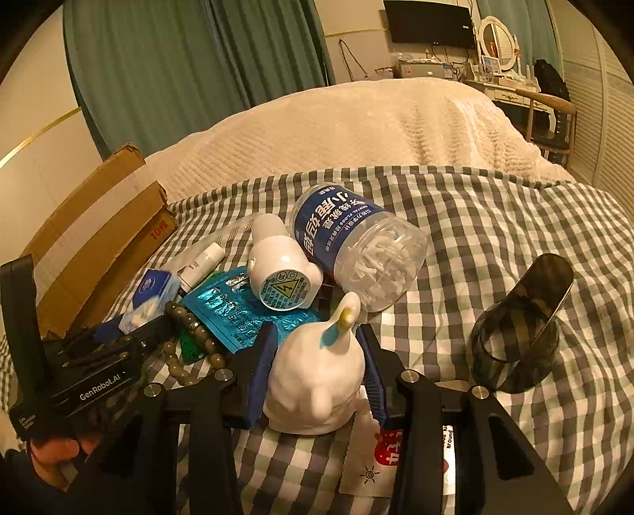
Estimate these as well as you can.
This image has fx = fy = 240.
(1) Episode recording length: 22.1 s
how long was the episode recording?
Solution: The episode recording was 22.1 s long.
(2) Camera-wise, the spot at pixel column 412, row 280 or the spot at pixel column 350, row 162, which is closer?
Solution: the spot at pixel column 412, row 280
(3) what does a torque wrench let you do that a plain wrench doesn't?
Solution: It lets you tighten a fastener to a specific torque.
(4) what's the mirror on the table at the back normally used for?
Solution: It's for looking at yourself while grooming or doing makeup.
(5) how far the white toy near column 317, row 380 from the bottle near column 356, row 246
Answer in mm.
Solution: 80 millimetres
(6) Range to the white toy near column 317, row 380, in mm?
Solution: 80 millimetres
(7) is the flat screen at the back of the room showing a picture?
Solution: No, the screen is black.
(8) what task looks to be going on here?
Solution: Grasping a white animal figurine
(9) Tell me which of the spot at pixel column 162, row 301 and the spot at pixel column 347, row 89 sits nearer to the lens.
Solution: the spot at pixel column 162, row 301
